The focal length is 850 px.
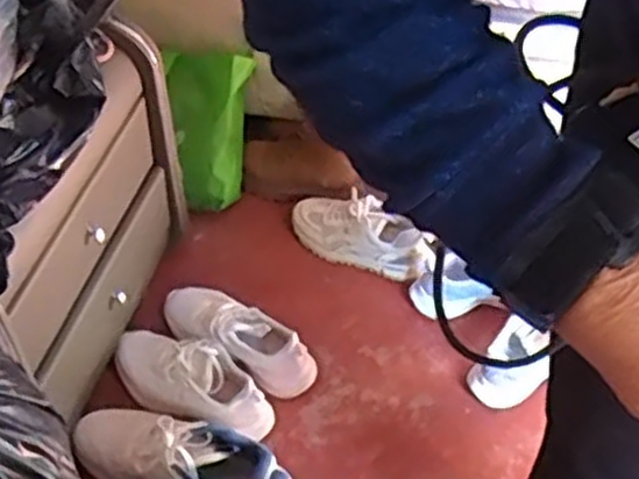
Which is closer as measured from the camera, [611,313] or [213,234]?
[611,313]

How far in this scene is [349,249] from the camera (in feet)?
4.397

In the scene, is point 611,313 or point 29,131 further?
point 29,131

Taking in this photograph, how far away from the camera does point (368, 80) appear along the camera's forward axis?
0.302 meters

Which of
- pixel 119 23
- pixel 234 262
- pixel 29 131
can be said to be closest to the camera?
pixel 29 131

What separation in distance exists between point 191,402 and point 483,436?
40.4cm

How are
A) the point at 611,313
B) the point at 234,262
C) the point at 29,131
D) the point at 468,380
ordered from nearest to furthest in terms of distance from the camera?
the point at 611,313 → the point at 29,131 → the point at 468,380 → the point at 234,262

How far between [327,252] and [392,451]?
1.131ft

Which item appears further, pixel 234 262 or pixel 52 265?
pixel 234 262

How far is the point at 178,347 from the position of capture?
1183 millimetres

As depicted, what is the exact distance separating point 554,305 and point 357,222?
1007 millimetres

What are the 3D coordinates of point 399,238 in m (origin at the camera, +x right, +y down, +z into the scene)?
(0.123, -0.001, 1.302)

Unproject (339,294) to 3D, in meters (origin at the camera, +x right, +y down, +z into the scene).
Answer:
(0.031, 0.087, 1.334)

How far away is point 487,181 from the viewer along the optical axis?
305 millimetres

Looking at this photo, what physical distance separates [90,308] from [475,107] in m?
0.871

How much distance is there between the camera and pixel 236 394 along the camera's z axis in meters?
1.135

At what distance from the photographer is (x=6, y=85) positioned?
0.908 meters

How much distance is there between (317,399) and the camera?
3.975 feet

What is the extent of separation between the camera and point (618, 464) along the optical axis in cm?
63.4

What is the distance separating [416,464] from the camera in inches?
45.56

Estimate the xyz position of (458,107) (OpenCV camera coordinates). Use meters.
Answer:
(0.049, -0.047, 0.302)

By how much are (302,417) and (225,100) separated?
532 mm

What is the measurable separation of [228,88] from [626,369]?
113.7cm
